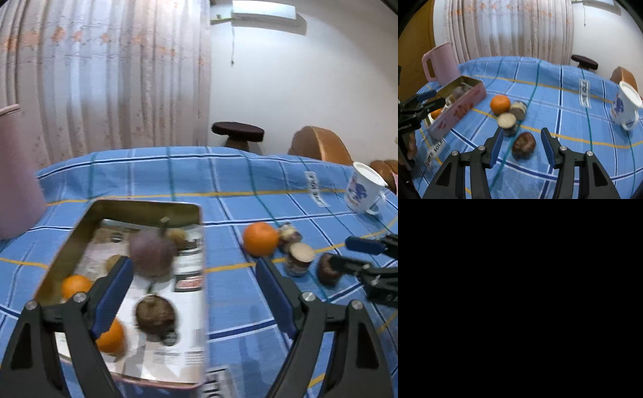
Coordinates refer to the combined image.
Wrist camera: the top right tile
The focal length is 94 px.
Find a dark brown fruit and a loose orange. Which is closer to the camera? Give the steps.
Dark brown fruit: at (524, 145), depth ≈ 12.8 cm
Loose orange: at (500, 104), depth ≈ 19.1 cm
Compare the depths: 12.8 < 19.1
Closer: dark brown fruit
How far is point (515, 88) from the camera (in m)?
0.281
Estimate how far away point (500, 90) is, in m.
0.278
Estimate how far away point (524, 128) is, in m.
0.178
